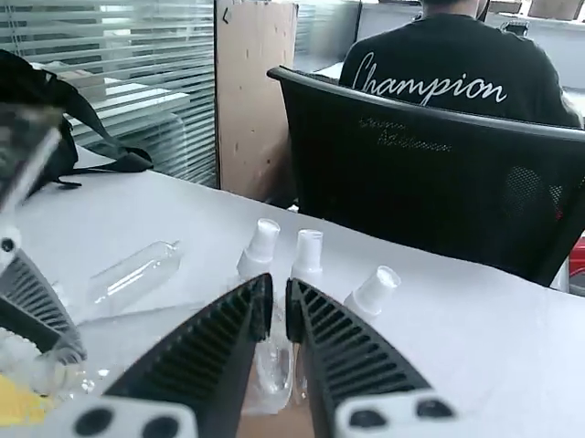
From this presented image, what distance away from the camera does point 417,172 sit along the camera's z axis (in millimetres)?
594

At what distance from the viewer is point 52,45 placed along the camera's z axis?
2.486 feet

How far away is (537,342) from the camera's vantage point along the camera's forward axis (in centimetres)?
41.9

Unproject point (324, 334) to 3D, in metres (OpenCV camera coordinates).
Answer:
(0.005, 0.029, 0.103)

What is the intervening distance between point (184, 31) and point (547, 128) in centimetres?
86.2

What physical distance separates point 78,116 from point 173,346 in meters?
0.692

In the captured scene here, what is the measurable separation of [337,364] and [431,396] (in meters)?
0.021

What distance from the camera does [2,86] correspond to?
586 mm

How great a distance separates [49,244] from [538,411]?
54.7 centimetres

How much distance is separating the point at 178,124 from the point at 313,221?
0.658m

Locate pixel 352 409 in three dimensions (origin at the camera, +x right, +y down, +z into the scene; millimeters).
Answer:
(9, 35, 76)

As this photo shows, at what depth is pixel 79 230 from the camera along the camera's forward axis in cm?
53.4

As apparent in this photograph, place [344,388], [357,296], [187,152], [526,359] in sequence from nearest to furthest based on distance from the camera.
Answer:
1. [344,388]
2. [357,296]
3. [526,359]
4. [187,152]

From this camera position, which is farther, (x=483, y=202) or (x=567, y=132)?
(x=483, y=202)

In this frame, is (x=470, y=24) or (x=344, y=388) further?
(x=470, y=24)

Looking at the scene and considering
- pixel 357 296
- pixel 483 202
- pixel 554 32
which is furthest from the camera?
pixel 554 32

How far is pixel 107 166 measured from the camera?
687 mm

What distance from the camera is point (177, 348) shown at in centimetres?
9.6

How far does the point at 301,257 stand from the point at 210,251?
0.836ft

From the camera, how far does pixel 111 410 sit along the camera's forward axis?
7.3cm

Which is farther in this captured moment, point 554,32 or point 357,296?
point 554,32

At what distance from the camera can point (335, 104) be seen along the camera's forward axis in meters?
0.584

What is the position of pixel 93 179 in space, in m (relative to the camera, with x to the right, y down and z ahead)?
(-0.335, -0.064, 0.666)
